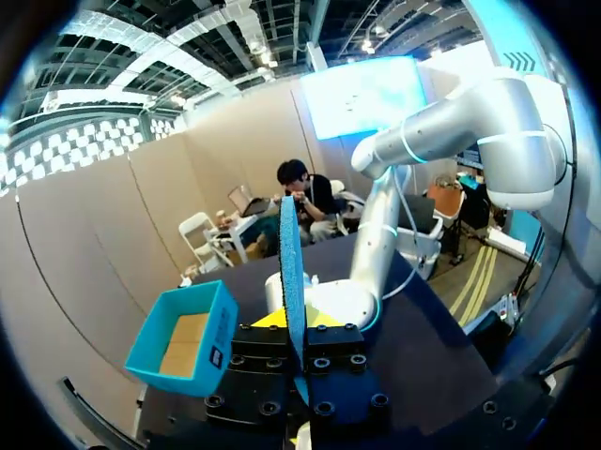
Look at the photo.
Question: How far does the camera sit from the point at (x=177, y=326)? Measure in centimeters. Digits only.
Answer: 62.1

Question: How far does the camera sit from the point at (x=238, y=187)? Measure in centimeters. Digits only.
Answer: 193.8

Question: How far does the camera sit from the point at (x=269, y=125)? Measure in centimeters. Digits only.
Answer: 187.9

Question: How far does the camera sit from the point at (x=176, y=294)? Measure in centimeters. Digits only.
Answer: 63.5

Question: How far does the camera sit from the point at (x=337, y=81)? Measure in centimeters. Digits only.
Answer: 125.1

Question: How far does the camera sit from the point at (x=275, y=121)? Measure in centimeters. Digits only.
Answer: 185.5

